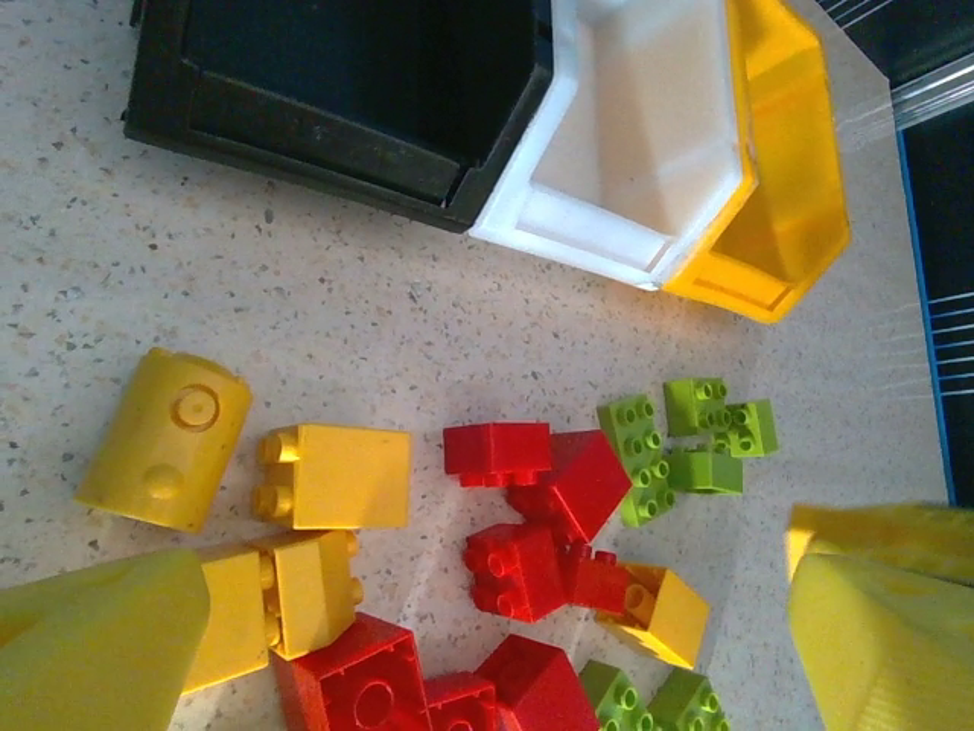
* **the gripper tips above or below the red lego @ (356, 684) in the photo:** above
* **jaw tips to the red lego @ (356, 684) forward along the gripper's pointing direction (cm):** 4.1
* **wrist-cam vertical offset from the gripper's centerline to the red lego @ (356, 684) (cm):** down 8.6
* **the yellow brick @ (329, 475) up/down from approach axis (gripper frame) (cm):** down 4.1
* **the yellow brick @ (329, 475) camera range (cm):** 18.2
